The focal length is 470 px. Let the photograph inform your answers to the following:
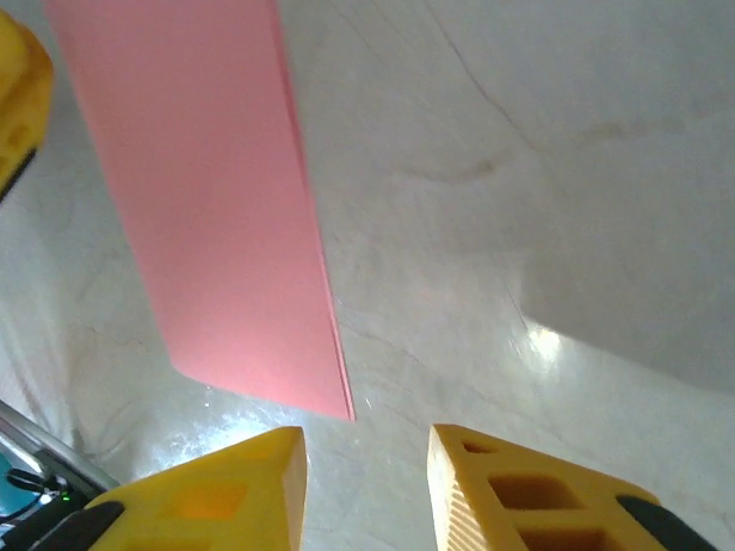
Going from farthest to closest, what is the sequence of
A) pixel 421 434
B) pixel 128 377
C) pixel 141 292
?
1. pixel 128 377
2. pixel 141 292
3. pixel 421 434

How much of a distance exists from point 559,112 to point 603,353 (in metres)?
0.05

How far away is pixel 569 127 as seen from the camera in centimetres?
8.6

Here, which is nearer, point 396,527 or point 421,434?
point 421,434

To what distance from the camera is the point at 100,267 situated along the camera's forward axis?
8.63 inches

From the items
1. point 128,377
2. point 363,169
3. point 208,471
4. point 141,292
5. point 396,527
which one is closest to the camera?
point 208,471

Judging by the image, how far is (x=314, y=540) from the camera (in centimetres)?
21.0

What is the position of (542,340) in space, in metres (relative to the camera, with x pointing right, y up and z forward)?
(0.040, -0.015, 0.107)

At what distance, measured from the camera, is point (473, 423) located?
0.422 feet

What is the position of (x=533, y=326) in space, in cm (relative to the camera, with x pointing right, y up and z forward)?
(3.8, -1.1, 10.6)

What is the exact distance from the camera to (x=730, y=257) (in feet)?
0.26

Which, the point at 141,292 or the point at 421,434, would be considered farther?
the point at 141,292

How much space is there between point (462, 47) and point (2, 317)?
15.97 inches

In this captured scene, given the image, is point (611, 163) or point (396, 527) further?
point (396, 527)

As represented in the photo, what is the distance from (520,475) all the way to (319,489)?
13.8 centimetres

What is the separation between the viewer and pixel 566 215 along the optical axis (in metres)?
0.09

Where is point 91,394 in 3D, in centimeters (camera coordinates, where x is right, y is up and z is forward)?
(-18.4, -7.9, 30.7)

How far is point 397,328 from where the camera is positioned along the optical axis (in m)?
0.13

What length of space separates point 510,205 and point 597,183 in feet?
0.06

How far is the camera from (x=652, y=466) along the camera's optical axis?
0.10 m

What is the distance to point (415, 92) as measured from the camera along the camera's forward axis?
9.9 centimetres

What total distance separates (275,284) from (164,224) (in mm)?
56

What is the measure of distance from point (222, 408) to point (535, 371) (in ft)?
0.48
